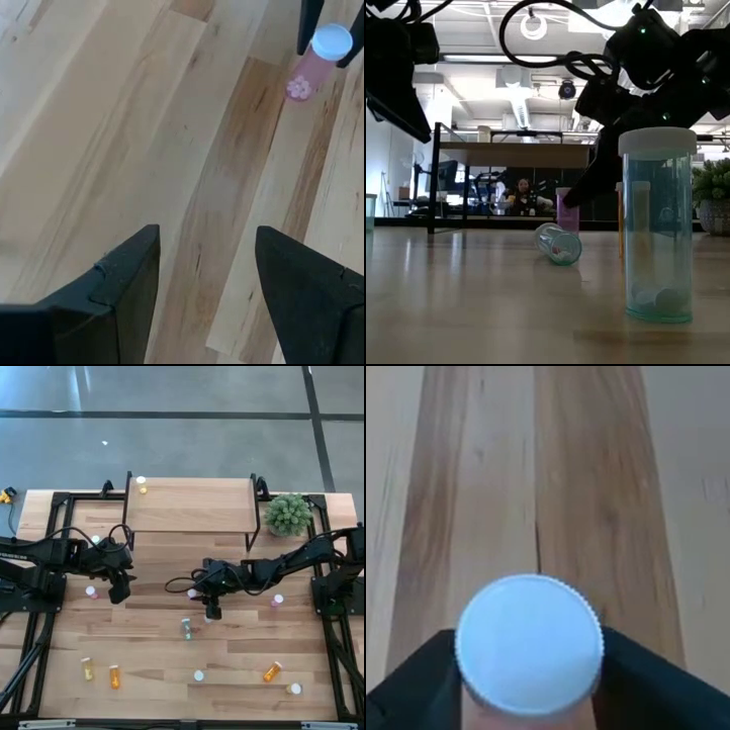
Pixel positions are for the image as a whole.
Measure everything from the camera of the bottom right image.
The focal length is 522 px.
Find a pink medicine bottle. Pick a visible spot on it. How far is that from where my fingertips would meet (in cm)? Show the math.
Where the fingertips would meet: pixel (534, 648), depth ≈ 10.9 cm
Pink medicine bottle: pixel (524, 656), depth ≈ 9.1 cm
Ahead = object depth - fingertip depth = 9.1 - 10.9 = -1.8 cm
Right of the fingertips ≈ -0.3 cm
Down from the fingertips ≈ -0.2 cm
Total distance = sqrt(ahead^2 + right^2 + down^2) = sqrt((-1.8)^2 + (-0.3)^2 + (-0.2)^2) = 1.8 cm
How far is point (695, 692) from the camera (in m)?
0.075
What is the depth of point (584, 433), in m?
0.194
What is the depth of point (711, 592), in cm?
16.3
